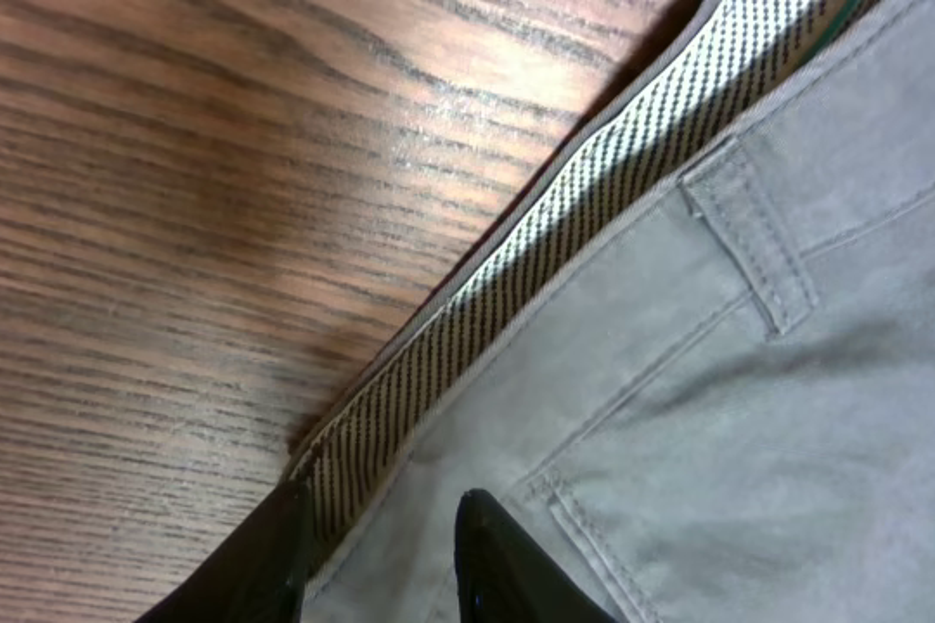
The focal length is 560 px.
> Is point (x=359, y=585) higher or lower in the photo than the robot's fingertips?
lower
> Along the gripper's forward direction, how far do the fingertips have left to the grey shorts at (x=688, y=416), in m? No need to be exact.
0.03 metres
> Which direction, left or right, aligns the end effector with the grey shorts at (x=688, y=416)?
right
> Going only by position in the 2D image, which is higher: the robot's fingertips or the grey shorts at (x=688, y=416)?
the grey shorts at (x=688, y=416)
